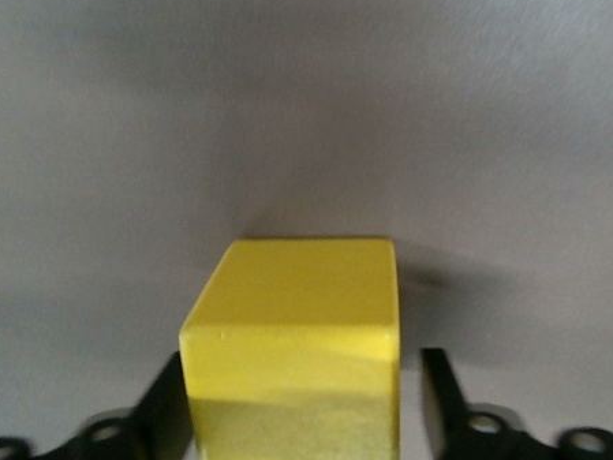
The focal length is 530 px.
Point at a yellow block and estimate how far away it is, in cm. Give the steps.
Location: (291, 329)
Opposite edges: (184, 369), (397, 369)
Size in pixels = 397 − 184 = 213 px
True size ≈ 4.7 cm
Distance = focal length × true size ÷ size in pixels = 530 × 4.7 ÷ 213 = 11.7 cm
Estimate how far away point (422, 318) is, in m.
0.163
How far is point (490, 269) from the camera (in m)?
0.156
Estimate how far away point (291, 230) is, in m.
0.156
